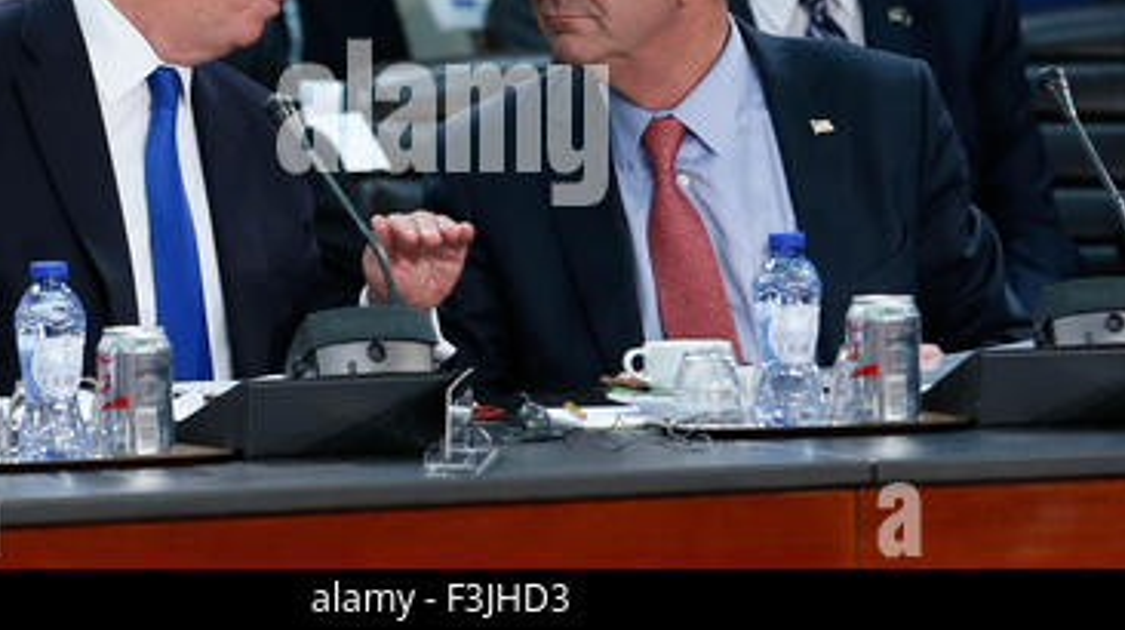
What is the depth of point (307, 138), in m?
5.570
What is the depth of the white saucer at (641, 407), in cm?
543.4
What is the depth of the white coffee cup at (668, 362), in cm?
568.0
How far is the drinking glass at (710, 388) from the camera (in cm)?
532.4
